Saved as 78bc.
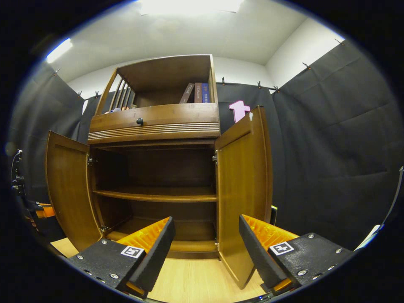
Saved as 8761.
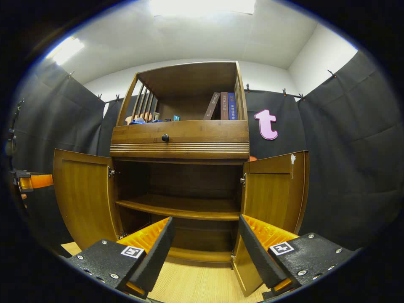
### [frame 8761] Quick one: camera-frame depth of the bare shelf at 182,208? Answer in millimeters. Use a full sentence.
From where the picture was taken, the bare shelf at 182,208 is about 517 millimetres away.

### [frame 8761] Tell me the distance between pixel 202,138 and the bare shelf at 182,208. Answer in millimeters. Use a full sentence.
The segment joining pixel 202,138 and the bare shelf at 182,208 has a length of 345 millimetres.

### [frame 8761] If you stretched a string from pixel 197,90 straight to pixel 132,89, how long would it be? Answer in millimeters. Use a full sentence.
The segment joining pixel 197,90 and pixel 132,89 has a length of 441 millimetres.

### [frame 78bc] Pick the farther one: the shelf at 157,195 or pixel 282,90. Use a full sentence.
Of the shelf at 157,195 and pixel 282,90, the one farther from the camera is pixel 282,90.

